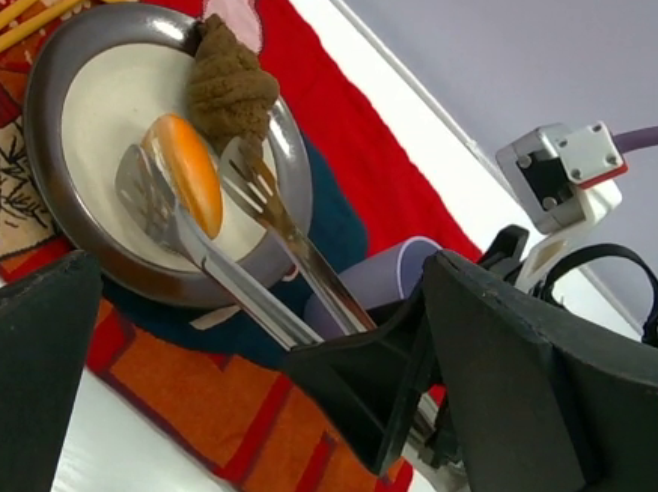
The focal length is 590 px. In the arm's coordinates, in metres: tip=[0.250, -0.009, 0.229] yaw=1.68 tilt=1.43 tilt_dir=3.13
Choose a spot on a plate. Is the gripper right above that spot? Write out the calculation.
Plate: pixel (110, 71)
Going straight down, the gripper lands at: (5, 390)
Gap right in the image ≈ 0.020 m
Gap up in the image ≈ 0.207 m
Image right, in the arm's axes = (cos(yaw), sin(yaw)) = (cos(1.68), sin(1.68)) = (-0.109, 0.994)
Image up, in the arm's axes = (-sin(yaw), cos(yaw)) = (-0.994, -0.109)
Move = gap right × image right + gap up × image up = 0.020 × (-0.109, 0.994) + 0.207 × (-0.994, -0.109) = (-0.208, -0.003) m
New position = tip + move = (0.250, -0.009) + (-0.208, -0.003) = (0.042, -0.012) m
Distance to move = √((-0.208)² + (-0.003)²) = 0.208 m
Lined up (within 0.02 m)? 0.208 ≥ 0.02, so no
